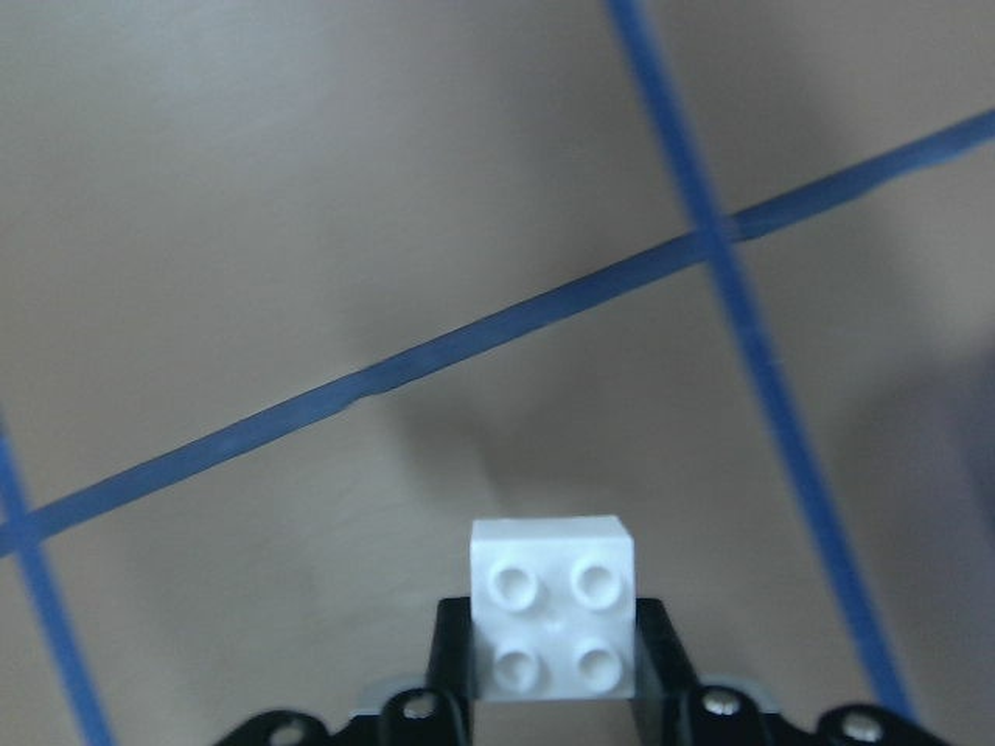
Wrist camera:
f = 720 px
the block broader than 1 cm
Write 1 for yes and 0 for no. 1
